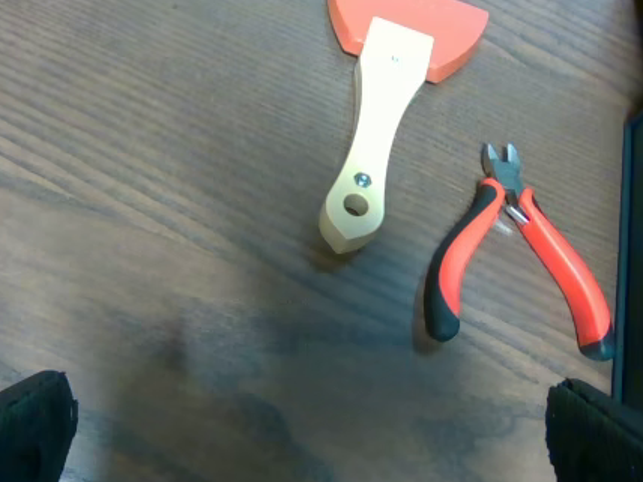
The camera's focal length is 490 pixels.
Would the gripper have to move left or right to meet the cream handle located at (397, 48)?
right
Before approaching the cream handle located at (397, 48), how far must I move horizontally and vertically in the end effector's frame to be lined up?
Right 0.042 m, up 0.048 m
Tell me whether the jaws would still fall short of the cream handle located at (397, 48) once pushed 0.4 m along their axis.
No
